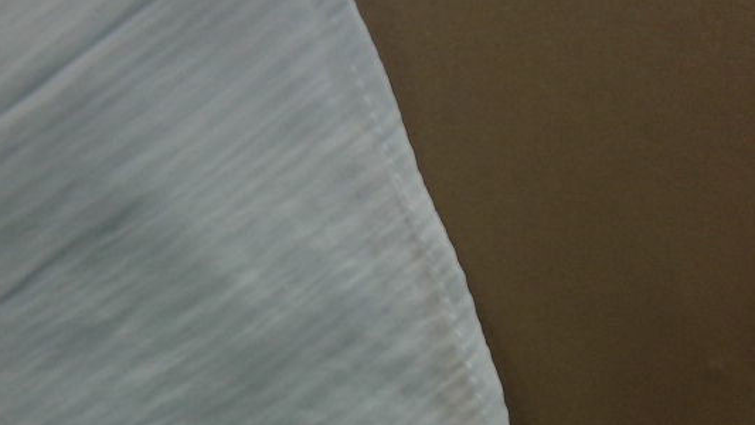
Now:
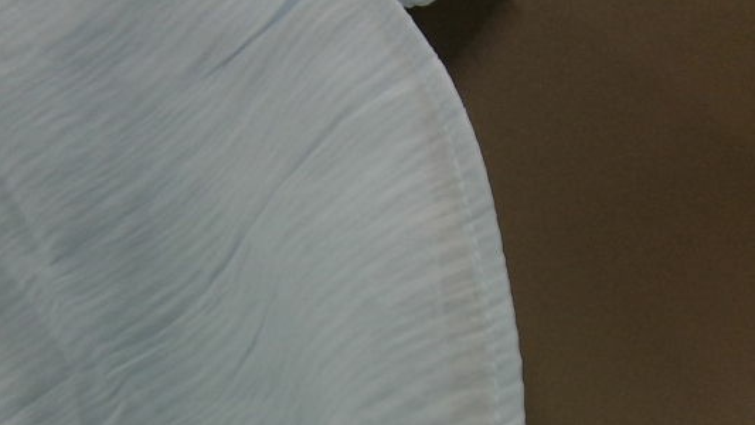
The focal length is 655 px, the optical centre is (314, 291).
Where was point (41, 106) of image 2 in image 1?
out of view
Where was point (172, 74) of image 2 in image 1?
out of view
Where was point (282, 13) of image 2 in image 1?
out of view
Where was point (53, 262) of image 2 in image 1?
out of view
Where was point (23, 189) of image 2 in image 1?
out of view
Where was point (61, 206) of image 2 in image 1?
out of view
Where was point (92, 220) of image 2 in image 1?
out of view
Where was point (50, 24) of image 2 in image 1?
out of view
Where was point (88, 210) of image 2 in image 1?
out of view
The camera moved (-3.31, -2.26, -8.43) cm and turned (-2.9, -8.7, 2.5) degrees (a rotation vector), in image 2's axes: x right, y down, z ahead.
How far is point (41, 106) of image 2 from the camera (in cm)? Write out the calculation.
In image 1: out of view, so can't triangulate
Depth ≈ 24.6 cm
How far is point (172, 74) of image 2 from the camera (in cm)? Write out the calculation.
In image 1: out of view, so can't triangulate
Depth ≈ 24.1 cm
